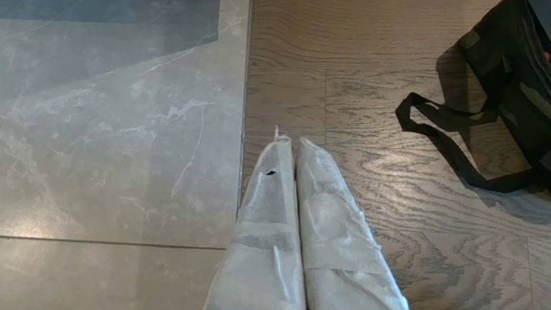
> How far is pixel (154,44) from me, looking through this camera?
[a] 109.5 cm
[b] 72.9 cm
[b] 72.9 cm
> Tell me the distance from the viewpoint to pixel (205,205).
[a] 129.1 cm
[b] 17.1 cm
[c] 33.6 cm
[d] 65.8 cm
[d] 65.8 cm
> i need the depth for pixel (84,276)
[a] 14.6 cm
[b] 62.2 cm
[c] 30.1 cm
[b] 62.2 cm
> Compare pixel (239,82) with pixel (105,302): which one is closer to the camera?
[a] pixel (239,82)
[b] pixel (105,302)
[b] pixel (105,302)
